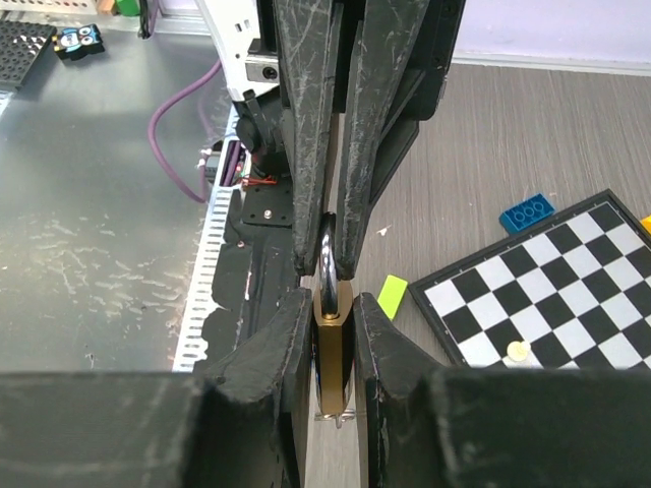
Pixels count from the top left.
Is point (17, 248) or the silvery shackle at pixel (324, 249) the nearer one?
silvery shackle at pixel (324, 249)
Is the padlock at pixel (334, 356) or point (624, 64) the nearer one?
padlock at pixel (334, 356)
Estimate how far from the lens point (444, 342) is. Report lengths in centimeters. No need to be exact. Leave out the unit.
49
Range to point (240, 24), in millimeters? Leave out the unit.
441
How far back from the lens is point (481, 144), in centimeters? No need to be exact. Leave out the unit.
63
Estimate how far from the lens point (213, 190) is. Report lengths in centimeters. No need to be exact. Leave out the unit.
60
